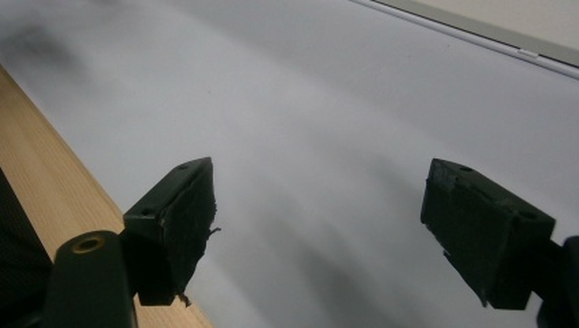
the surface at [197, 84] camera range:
21.5 cm
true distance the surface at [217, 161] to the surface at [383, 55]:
12.9 cm
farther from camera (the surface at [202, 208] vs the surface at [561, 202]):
the surface at [561, 202]
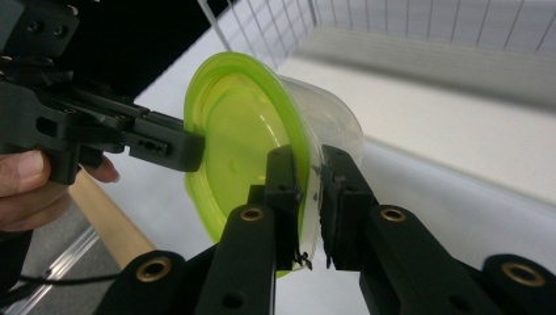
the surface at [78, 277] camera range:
109.0 cm
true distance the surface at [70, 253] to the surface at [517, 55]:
148.8 cm
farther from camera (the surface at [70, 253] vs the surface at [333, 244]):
the surface at [70, 253]
